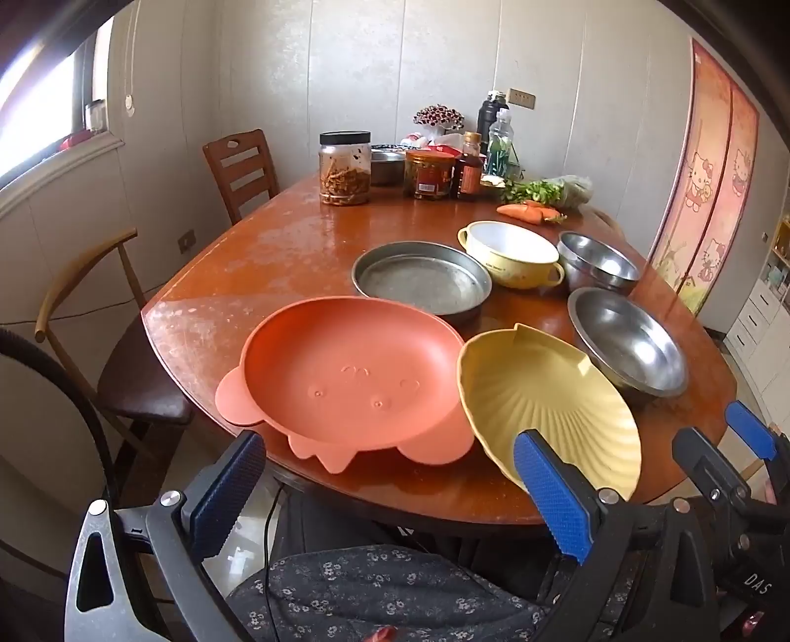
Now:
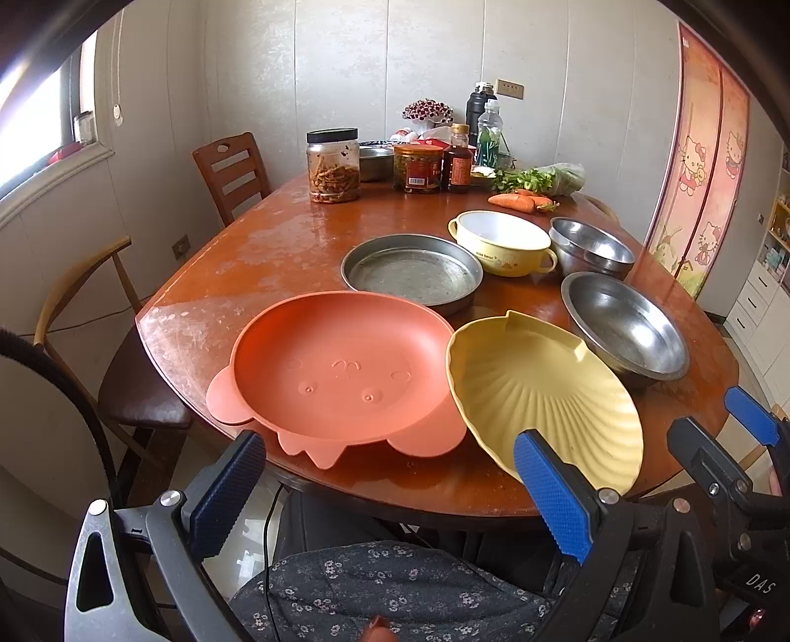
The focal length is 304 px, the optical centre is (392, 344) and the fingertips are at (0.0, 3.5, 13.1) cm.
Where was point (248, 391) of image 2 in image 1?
[258, 393]
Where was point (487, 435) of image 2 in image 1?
[494, 445]
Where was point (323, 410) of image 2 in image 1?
[333, 414]
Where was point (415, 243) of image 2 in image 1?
[425, 251]
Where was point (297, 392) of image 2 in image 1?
[307, 395]
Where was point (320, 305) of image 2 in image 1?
[330, 310]
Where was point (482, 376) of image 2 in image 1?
[489, 387]
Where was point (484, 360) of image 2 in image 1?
[492, 372]
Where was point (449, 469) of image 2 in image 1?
[451, 477]
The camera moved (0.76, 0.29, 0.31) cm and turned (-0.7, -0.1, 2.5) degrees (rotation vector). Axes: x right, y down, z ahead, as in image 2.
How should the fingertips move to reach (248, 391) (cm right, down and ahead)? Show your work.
Same point in image 1: (258, 393)
Lens distortion: too large to triangulate
Depth ≈ 17.6 cm
Right of the camera ≈ -9.1 cm
Down from the camera ≈ 3.0 cm
Offset = (right, down, depth) − fingertips = (-9.1, 3.0, 17.6) − (0.0, 3.5, 13.1) = (-9.1, -0.5, 4.5) cm
Would closing now pinch that exact spot? no
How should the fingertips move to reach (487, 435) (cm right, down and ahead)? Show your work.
Same point in image 1: (494, 445)
Lens distortion: too large to triangulate
Depth ≈ 15.2 cm
Right of the camera ≈ 5.1 cm
Down from the camera ≈ 4.9 cm
Offset = (right, down, depth) − fingertips = (5.1, 4.9, 15.2) − (0.0, 3.5, 13.1) = (5.1, 1.4, 2.1) cm
Would closing now pinch that exact spot? no
